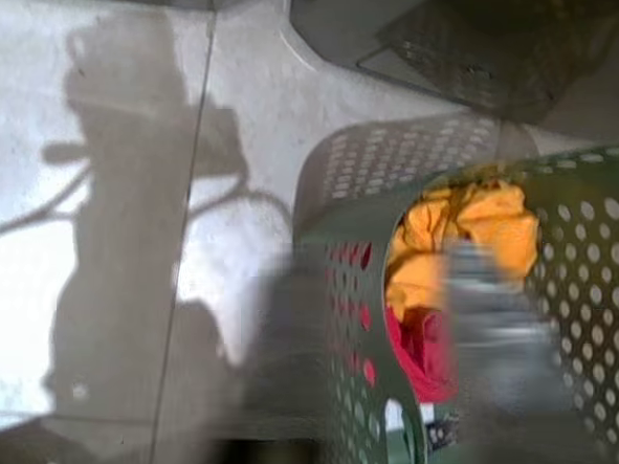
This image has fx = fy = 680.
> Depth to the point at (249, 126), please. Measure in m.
0.702 m, roughly.
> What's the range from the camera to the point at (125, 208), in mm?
That's 668 mm.
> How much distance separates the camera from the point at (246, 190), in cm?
Approximately 70.2 cm.
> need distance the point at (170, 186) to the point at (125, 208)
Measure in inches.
Looks like 1.9 in.
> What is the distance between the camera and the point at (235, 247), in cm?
Depth: 69.9 cm.
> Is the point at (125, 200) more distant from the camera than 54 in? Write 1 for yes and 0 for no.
0
